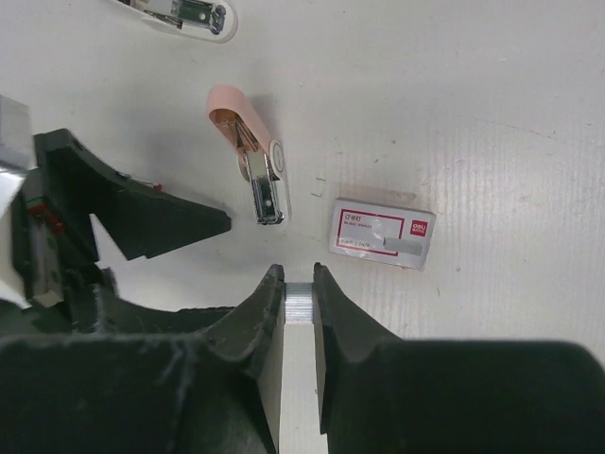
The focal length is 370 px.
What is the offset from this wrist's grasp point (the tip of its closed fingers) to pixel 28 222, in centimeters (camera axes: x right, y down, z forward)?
(-11.7, -2.1, 0.8)

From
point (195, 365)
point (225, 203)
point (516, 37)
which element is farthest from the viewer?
point (225, 203)

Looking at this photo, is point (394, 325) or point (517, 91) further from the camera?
point (394, 325)

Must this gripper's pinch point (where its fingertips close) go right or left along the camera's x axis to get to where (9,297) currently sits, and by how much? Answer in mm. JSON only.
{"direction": "left", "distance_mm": 108}

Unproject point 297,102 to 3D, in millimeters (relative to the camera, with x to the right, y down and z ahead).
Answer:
(-5, -91, 262)

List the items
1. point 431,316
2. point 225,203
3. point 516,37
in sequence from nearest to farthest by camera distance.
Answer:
point 516,37, point 431,316, point 225,203

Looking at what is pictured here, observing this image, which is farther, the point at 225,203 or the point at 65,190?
the point at 225,203

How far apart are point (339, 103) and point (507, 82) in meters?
0.106

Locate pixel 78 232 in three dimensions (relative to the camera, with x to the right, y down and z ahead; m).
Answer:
(-0.112, 0.001, 0.181)

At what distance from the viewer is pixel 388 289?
0.268m

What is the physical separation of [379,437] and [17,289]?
0.147m

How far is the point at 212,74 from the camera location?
27.4cm

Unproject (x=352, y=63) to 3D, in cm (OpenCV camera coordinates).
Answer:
(3.3, -11.3, 24.9)

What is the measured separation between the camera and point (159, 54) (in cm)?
28.1

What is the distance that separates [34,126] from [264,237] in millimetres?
230

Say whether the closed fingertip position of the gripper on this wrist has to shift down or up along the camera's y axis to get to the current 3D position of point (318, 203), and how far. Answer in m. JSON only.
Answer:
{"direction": "up", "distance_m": 0.037}

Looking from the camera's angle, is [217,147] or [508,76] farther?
[217,147]

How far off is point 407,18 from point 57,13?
27.7cm

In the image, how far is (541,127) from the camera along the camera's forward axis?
22.9 centimetres

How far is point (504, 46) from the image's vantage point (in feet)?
0.743

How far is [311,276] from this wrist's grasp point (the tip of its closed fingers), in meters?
0.133

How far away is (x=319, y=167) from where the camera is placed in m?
0.266

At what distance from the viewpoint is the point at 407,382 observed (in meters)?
0.032

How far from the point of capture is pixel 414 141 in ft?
0.813

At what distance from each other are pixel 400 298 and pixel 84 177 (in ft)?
0.713

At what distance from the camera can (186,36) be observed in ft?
0.894

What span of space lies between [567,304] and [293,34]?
26.0 cm
